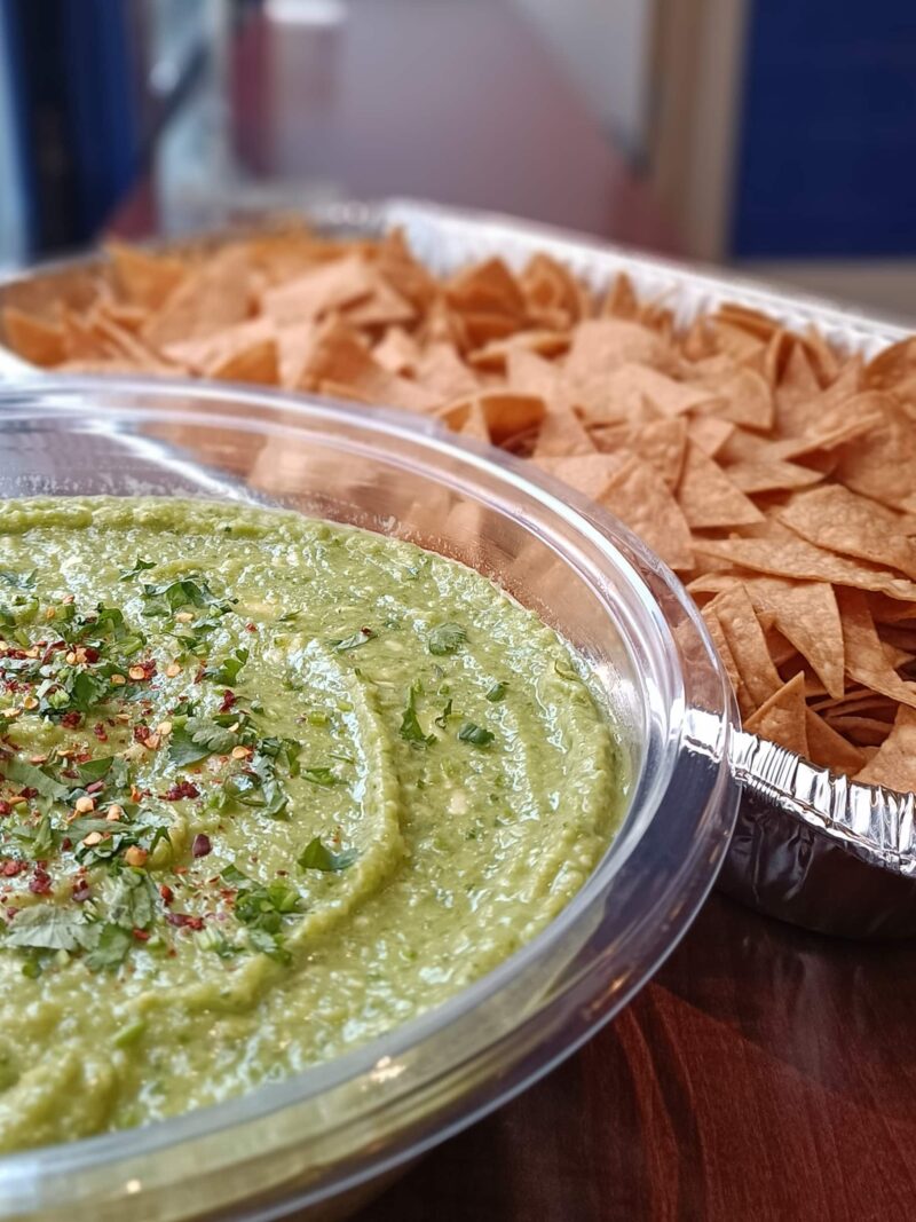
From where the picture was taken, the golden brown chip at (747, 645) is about 65.8 cm away.
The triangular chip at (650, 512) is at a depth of 73.0 cm.
